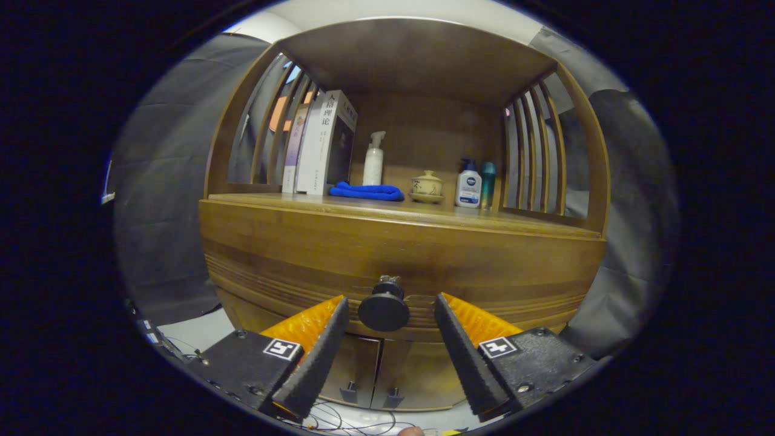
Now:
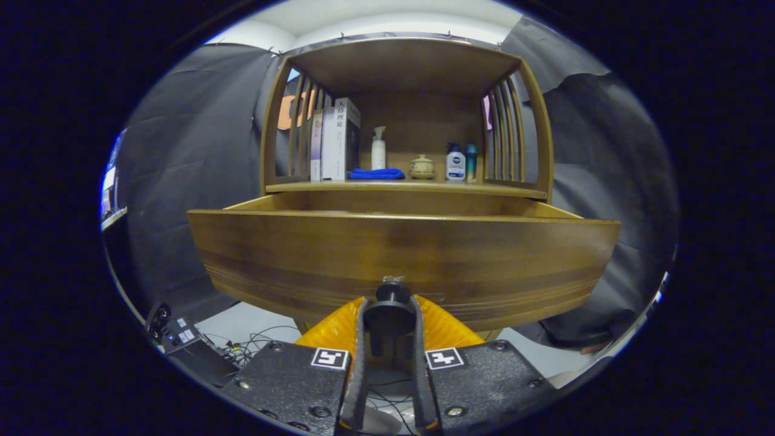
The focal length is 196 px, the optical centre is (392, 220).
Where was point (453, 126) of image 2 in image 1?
[468, 139]
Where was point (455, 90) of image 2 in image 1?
[474, 95]
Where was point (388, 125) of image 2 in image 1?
[389, 131]
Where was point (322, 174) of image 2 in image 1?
[296, 186]
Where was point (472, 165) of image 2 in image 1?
[488, 189]
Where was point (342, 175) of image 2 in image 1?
[320, 189]
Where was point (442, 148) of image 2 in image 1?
[454, 165]
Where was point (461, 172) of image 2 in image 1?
[475, 197]
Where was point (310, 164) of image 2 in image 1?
[284, 171]
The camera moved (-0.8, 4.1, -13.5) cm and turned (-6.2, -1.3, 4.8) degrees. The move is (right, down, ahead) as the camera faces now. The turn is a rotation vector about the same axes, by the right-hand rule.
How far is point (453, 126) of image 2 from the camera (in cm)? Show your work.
In image 1: (468, 139)
Lens distortion: too large to triangulate
Estimated depth ≈ 56.3 cm
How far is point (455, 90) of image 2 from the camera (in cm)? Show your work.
In image 1: (474, 95)
Lens distortion: too large to triangulate
Estimated depth ≈ 47.7 cm
